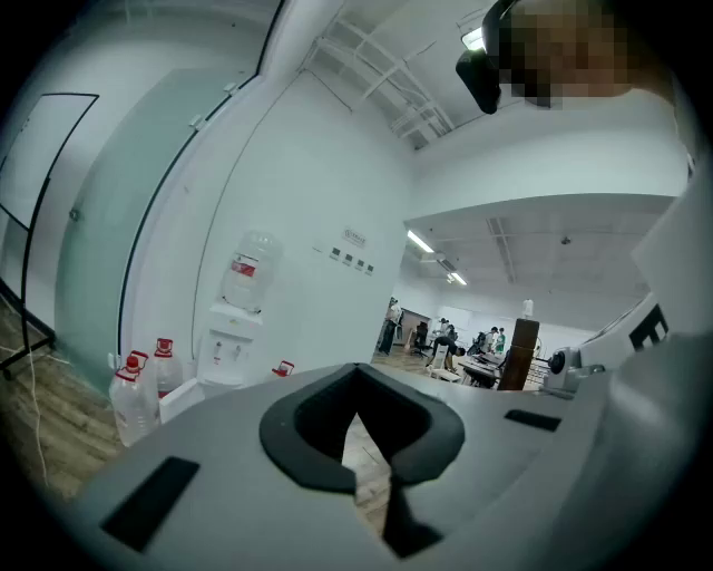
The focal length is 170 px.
Is pixel (499,320) further away from the camera than pixel (361,233)? Write 1 for yes and 0 for no. 1
Order pixel (260,189) and pixel (443,279) by distance to the camera: which is closest? pixel (260,189)
Which object has the greater depth, pixel (224,350) or pixel (498,313)? pixel (498,313)
Tell me the distance from the camera to pixel (230,278). roughly 0.80 m
